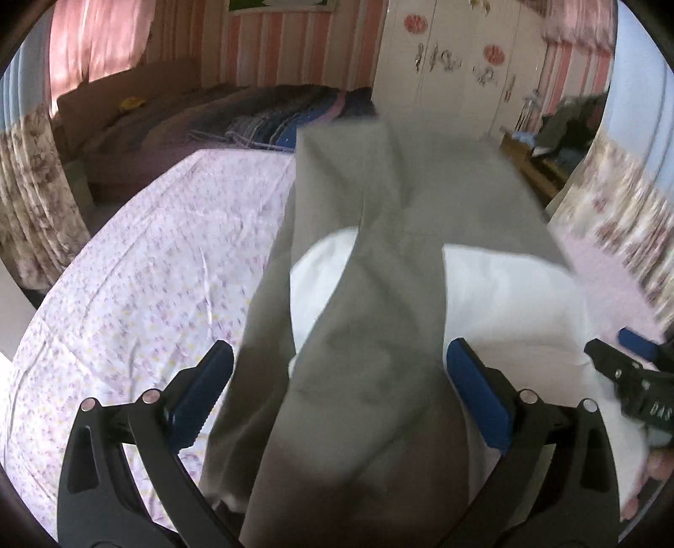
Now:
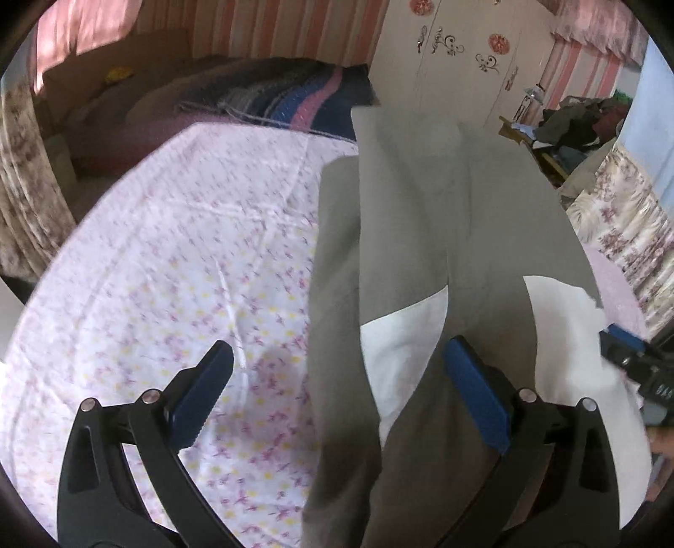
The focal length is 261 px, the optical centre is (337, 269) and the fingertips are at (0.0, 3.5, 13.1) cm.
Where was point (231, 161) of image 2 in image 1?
[223, 179]
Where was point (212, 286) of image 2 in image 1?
[196, 268]
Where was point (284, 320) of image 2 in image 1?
[245, 291]
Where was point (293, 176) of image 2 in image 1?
[271, 188]
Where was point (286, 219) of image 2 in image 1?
[259, 220]
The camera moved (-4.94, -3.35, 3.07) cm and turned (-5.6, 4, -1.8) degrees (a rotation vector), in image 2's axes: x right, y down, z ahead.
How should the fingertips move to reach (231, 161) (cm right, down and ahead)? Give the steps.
Same point in image 1: (223, 179)
Lens distortion: too large to triangulate
Depth ≈ 24.0 cm
Right of the camera ≈ -11.1 cm
Down from the camera ≈ -11.3 cm
Offset = (right, down, depth) - fingertips = (-11.1, -11.3, 24.0) - (0.0, 3.5, 13.1) = (-11.1, -14.8, 10.9) cm
Between the fingers? no
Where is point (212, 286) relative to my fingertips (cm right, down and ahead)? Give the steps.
Same point in image 1: (196, 268)
Lens distortion: noticeable, but triangulation still works here
Without the rotation = (196, 268) rotated by (5.6, -4, 1.8) degrees = (171, 237)
Disparity in y = 237 - 286 = -49 px
Pixels from centre = 237 - 269 = -32 px
Depth = (focal length * move down - pixels from centre * move ahead) / disparity = (261 * (-3.35) - (-32) * 3.07) / (-49) = (-874.35 - (-98.24)) / (-49) = -776.11 / (-49) = 15.8 cm
Right of the camera ≈ -8.3 cm
Down from the camera ≈ 1.1 cm
Offset = (right, down, depth) - fingertips = (-8.3, 1.1, 15.8) - (0.0, 3.5, 13.1) = (-8.3, -2.4, 2.7) cm
Between the fingers? no
